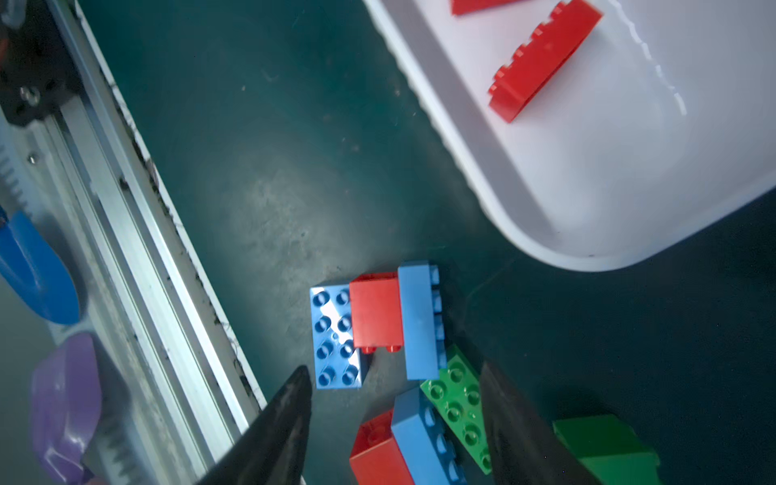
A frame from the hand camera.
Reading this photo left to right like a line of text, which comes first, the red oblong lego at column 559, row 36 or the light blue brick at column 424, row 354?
the light blue brick
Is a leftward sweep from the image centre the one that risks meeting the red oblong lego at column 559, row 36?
no
